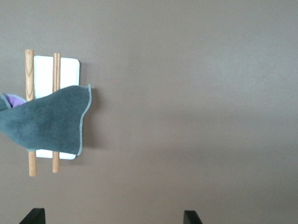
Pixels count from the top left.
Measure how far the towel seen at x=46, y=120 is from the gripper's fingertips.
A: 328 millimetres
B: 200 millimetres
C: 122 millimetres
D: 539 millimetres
A
